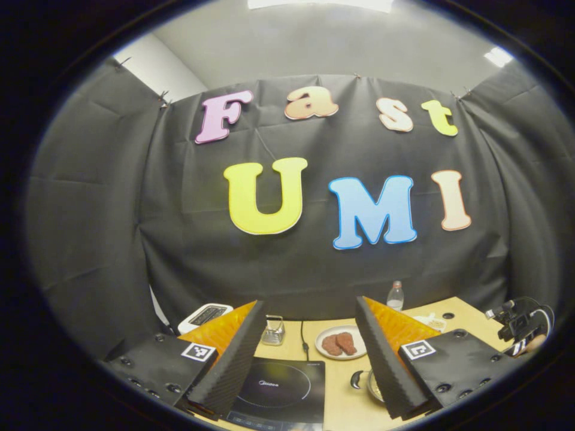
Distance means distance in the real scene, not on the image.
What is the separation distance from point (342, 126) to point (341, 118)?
0.055 metres

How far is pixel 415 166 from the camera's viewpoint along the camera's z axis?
71.2 centimetres

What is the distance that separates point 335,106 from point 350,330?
1.174 meters

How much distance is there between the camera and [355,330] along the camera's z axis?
58.4cm

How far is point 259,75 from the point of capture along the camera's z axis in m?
1.683

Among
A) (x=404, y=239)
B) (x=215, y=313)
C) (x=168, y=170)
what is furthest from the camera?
(x=168, y=170)

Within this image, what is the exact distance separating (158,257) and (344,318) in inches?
37.90

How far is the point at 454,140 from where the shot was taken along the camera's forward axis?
681 mm

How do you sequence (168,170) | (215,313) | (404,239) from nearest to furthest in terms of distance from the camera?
(215,313) < (404,239) < (168,170)

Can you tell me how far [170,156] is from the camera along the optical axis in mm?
834

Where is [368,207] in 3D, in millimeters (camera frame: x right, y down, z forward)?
(324, -38, 724)

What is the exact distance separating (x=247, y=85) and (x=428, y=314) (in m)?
1.704

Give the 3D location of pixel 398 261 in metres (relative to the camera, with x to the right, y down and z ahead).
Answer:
(0.470, 0.224, 0.698)

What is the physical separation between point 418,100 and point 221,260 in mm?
1510

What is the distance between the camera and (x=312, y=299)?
29.50 inches

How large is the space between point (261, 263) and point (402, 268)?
60.9 centimetres

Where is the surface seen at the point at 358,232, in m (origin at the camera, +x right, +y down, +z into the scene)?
(0.285, 0.078, 0.730)

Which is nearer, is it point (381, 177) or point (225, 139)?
point (381, 177)

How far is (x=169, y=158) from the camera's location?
83.2 centimetres

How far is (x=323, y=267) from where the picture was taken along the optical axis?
74.3 centimetres

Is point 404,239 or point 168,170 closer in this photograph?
point 404,239

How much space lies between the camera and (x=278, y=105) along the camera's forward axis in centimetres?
85.8

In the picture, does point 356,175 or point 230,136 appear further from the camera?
point 230,136
